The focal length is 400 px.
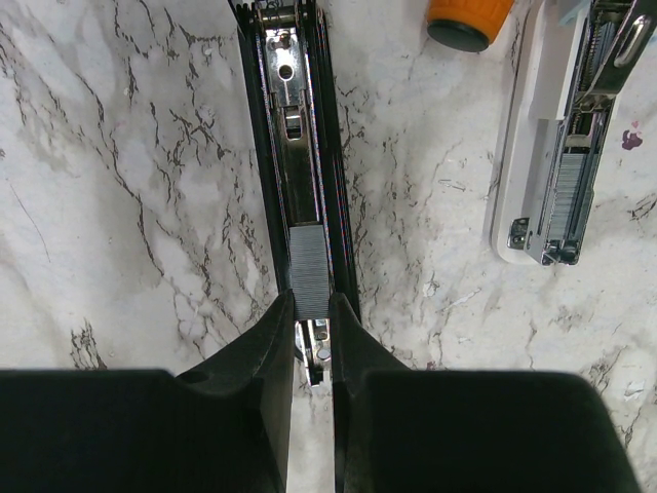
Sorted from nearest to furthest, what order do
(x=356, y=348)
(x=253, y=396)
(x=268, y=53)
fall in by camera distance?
(x=253, y=396) < (x=356, y=348) < (x=268, y=53)

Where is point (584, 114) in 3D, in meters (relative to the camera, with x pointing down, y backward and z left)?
(-0.048, -0.139, -0.088)

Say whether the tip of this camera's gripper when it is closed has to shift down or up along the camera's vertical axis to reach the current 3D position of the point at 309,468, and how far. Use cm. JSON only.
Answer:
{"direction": "down", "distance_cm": 10.8}

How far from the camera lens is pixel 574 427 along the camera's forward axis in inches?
1.24

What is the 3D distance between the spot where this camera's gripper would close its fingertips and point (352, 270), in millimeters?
24

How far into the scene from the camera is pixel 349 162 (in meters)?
0.166

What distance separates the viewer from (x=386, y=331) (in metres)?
0.199

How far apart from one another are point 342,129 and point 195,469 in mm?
137

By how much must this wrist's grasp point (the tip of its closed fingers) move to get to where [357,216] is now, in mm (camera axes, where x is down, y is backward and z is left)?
(-34, -26, -18)

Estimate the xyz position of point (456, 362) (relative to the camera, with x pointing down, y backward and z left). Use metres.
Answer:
(0.057, -0.208, -0.065)

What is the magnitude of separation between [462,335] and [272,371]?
0.468 feet

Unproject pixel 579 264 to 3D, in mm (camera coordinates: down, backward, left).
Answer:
(6, -190, -118)

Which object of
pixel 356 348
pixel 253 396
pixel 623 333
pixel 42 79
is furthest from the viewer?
pixel 623 333

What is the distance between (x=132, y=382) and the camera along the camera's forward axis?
34 mm

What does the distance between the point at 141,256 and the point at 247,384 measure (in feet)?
0.434

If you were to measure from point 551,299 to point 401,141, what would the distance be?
4.33 inches

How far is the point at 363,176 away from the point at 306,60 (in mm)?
55

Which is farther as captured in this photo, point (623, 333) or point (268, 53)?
point (623, 333)

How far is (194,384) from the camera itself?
6.8 cm

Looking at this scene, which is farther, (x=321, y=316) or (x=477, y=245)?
(x=477, y=245)

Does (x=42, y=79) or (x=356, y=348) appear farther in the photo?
(x=42, y=79)

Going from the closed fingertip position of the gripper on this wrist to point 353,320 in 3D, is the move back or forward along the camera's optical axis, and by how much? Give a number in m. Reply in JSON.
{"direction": "back", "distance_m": 0.034}

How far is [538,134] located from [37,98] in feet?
0.626

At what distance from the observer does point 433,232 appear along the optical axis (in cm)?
18.0

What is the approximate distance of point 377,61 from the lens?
15.2cm

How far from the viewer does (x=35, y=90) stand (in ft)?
0.493

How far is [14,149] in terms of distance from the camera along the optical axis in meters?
0.158
